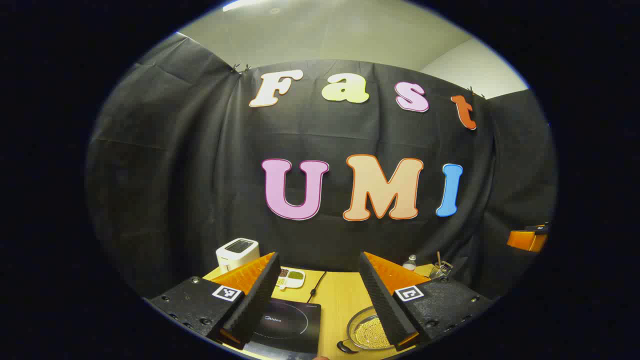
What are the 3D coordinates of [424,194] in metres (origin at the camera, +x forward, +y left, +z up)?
(0.650, -0.500, -0.064)

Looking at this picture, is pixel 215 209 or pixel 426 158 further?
pixel 215 209

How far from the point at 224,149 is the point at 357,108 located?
747 millimetres

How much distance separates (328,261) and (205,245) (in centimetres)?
73.1

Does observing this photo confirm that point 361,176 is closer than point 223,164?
Yes

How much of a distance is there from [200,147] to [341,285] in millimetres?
1051

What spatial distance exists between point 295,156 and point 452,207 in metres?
0.87

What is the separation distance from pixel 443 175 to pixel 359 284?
0.72 meters

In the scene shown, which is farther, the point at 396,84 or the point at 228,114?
the point at 228,114

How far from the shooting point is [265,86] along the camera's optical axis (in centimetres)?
74.4

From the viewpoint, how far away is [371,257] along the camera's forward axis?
13.0cm

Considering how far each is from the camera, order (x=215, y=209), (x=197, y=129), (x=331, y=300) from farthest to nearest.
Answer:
(x=215, y=209), (x=197, y=129), (x=331, y=300)

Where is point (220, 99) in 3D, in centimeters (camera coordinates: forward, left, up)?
(70.0, 60.5, 56.7)

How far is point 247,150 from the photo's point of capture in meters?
0.76

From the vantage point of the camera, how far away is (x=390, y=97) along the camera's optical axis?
0.65m

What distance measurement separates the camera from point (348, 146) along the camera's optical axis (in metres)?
0.68

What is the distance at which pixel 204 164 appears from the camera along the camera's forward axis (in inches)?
27.83

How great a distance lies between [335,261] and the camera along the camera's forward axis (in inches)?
27.73

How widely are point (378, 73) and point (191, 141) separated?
1.09 metres

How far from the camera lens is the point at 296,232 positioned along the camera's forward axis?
722mm

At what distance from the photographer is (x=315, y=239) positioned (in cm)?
71.2

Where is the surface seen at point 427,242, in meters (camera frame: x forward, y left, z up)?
(0.663, -0.574, -0.368)

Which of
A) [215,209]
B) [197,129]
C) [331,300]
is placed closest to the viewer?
[331,300]
